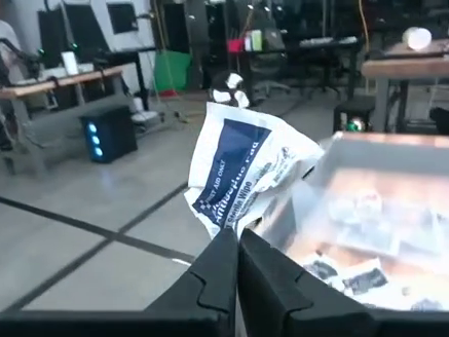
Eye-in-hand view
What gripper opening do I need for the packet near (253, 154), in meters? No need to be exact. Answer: 0.05 m
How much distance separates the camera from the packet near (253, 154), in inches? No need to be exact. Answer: 5 in
